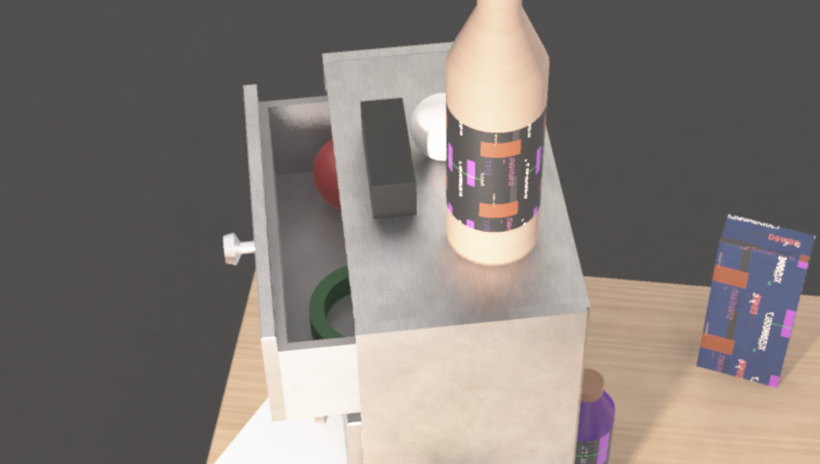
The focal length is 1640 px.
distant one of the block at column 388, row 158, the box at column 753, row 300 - The box
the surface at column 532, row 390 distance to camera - 4 feet
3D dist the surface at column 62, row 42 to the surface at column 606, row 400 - 6 feet
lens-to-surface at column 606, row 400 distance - 5 feet
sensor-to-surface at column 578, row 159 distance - 10 feet
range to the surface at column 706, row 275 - 9 feet
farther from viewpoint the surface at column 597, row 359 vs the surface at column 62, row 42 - The surface at column 62, row 42
